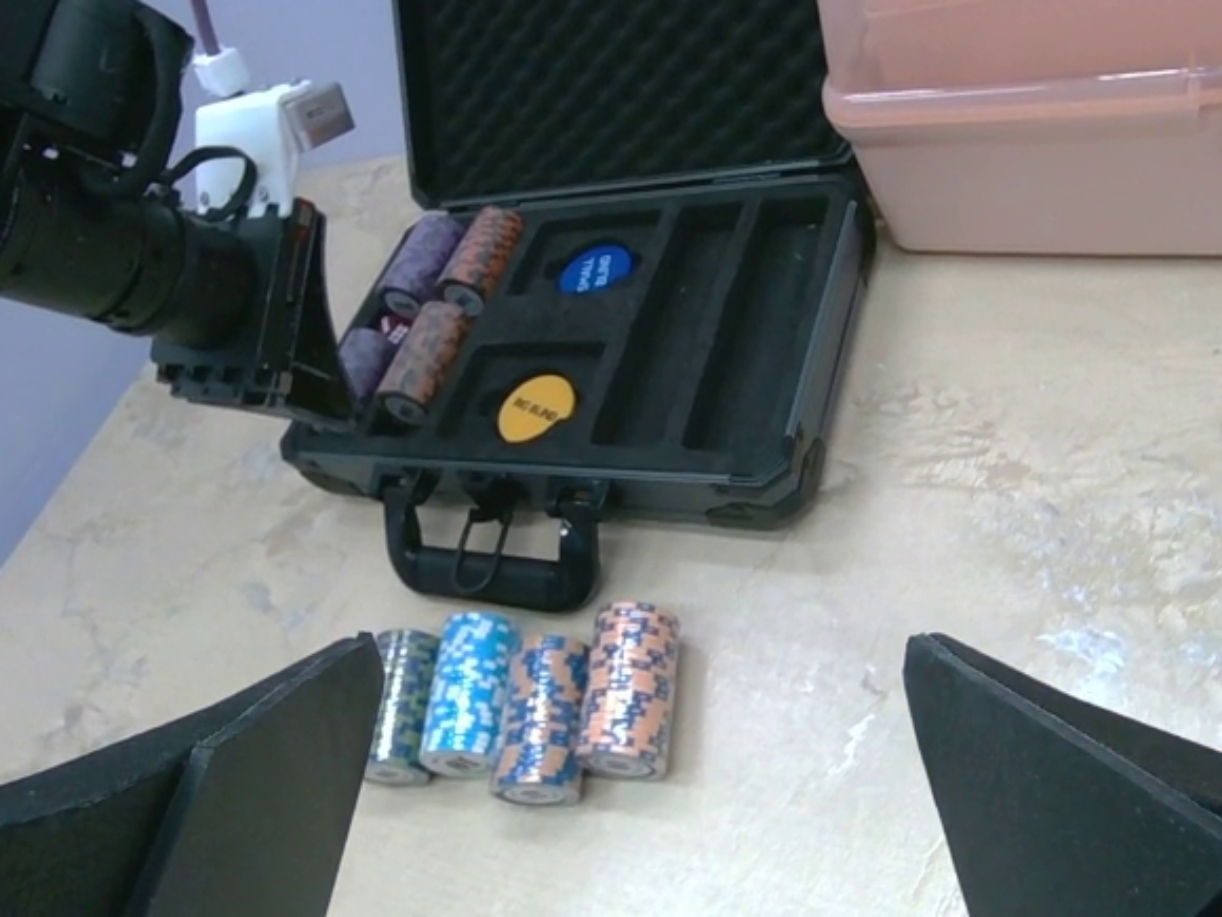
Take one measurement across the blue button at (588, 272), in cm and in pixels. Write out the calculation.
True span ≈ 4.9 cm
Opposite edges: (559, 287), (628, 252)
Apparent span = sqrt((628 - 559)^2 + (287 - 252)^2) = 77 px
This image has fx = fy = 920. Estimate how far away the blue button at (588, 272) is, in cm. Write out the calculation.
Distance = focal length * true span / apparent span = 920 * 4.9 / 77 = 58.5 cm
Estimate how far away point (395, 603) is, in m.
0.522
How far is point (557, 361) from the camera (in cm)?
52.8
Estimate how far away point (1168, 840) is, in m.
0.073
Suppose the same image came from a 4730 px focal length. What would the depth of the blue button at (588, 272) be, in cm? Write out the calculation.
Distance = focal length * true span / apparent span = 4730 * 4.9 / 77 = 301.0 cm
